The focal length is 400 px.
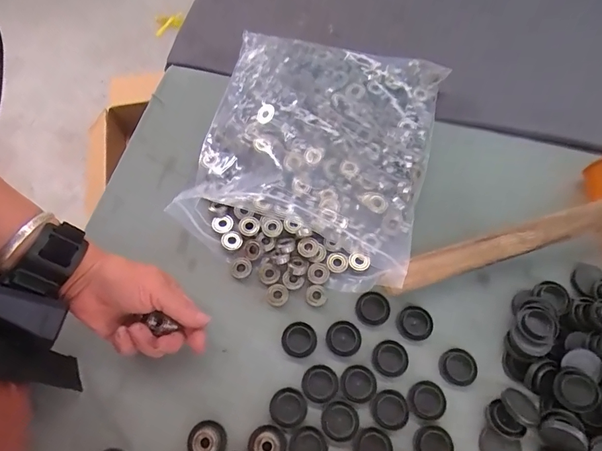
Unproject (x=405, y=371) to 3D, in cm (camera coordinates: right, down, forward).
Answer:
(9.4, 13.2, 36.0)

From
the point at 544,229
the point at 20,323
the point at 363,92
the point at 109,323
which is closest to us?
the point at 20,323

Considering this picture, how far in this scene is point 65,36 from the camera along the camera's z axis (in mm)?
1344

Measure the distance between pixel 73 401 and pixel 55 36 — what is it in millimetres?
1426

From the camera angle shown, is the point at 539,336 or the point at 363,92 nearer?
the point at 539,336

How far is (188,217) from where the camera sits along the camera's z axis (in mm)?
390

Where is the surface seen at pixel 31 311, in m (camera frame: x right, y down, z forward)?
(-0.197, 0.063, 0.292)

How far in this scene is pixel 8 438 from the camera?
0.889ft

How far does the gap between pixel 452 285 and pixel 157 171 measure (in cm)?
33.9

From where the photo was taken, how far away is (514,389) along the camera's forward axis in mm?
354

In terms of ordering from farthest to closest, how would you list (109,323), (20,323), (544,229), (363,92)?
(363,92)
(544,229)
(109,323)
(20,323)

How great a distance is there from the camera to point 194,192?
398mm

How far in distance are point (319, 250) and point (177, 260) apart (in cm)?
15.1

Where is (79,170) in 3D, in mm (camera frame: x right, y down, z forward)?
(-707, -176, 1271)

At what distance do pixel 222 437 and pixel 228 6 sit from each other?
59.2 centimetres

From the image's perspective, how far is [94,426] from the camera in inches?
13.35

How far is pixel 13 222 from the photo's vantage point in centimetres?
30.3

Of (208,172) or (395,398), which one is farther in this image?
(208,172)

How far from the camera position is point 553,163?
0.467 meters

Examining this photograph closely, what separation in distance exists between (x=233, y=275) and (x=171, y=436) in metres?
0.150

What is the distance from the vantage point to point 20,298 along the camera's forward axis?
291mm

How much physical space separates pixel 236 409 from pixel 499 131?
40.8 cm

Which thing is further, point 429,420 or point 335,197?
point 335,197
